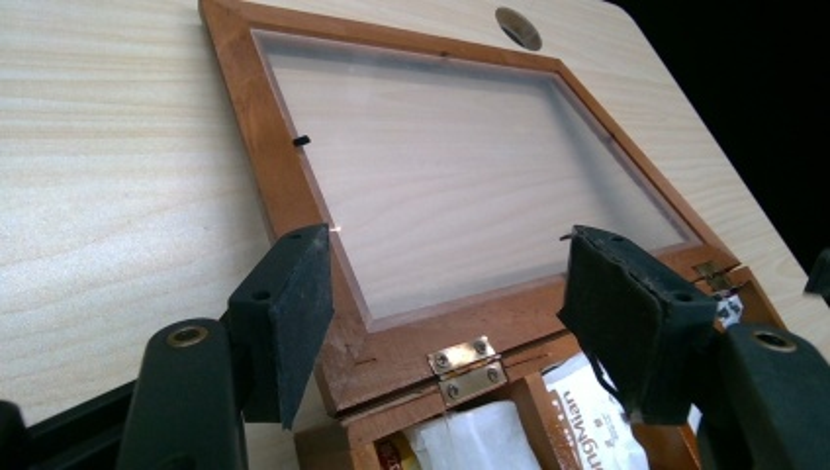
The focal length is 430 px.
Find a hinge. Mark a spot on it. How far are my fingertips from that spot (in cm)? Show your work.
Where the fingertips would meet: pixel (451, 263), depth ~ 11.4 cm
Hinge: pixel (464, 365), depth ~ 13.0 cm
Ahead = object depth - fingertip depth = 13.0 - 11.4 = 1.6 cm
Right of the fingertips ~ 0.6 cm
Down from the fingertips ~ 3.2 cm
Distance = sqrt(ahead**2 + right**2 + down**2) = sqrt(1.6**2 + 0.6**2 + 3.2**2) = 3.6 cm
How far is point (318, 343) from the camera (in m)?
0.085
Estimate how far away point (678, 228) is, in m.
0.260
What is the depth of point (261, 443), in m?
0.136
